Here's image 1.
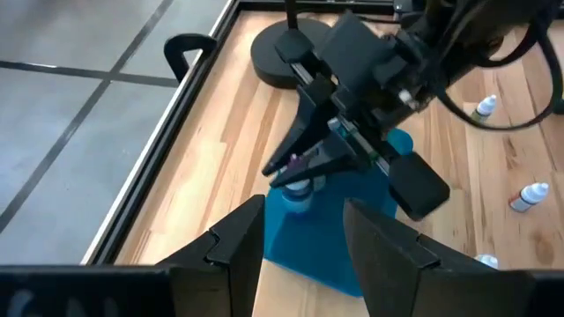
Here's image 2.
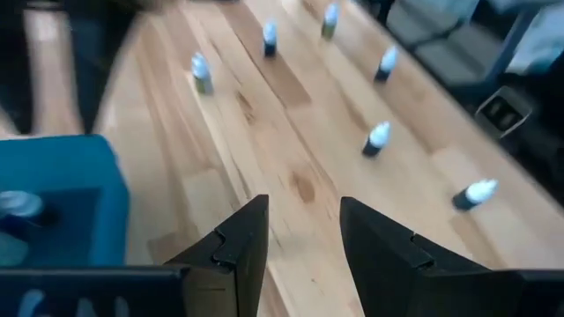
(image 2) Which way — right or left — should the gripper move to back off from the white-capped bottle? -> left
